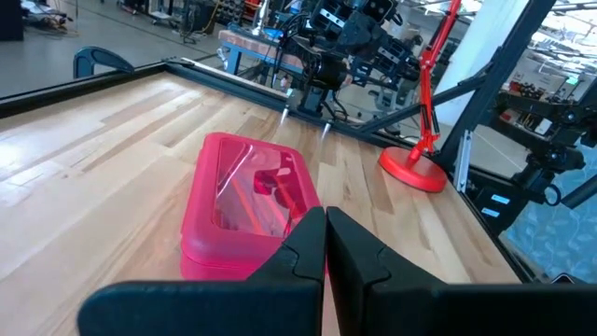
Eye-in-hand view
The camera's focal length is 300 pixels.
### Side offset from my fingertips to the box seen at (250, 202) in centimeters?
7.0 centimetres to the left

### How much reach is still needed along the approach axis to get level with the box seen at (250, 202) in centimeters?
22.8 centimetres

